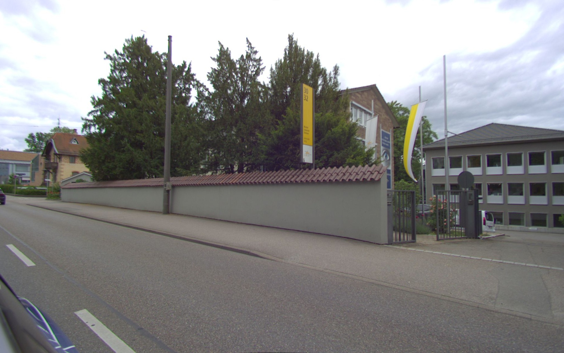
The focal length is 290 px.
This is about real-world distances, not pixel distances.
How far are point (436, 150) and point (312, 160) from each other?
37.0 m

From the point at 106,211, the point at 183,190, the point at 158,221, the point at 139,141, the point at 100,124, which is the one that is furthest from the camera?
the point at 100,124

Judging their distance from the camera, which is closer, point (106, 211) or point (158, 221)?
point (158, 221)

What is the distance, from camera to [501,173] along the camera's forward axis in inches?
1426

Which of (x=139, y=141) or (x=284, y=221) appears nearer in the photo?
(x=284, y=221)

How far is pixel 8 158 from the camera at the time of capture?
78.4 m

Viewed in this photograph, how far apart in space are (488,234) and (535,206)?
31.4 metres

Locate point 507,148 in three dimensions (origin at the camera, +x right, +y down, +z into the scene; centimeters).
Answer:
(2820, -315, 3602)

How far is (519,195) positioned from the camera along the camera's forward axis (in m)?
35.5

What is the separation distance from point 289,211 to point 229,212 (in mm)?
3174

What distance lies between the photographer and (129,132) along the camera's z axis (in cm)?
2151

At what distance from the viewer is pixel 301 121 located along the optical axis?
11.3 m

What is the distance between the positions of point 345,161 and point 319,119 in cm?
200

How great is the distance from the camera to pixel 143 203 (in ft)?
57.9

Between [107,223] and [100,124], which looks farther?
[100,124]

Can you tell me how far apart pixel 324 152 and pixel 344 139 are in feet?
4.52

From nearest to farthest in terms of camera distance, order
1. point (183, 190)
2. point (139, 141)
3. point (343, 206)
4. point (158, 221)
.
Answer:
point (343, 206), point (158, 221), point (183, 190), point (139, 141)

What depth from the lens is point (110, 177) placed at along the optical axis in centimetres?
2212

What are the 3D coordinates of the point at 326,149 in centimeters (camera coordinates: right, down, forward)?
(177, -90, 1059)

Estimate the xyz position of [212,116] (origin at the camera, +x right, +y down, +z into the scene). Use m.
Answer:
(-3.46, -3.04, 15.65)

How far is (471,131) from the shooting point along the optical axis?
4198 centimetres

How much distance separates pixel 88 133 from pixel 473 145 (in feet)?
139

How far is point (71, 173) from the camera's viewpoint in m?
54.7
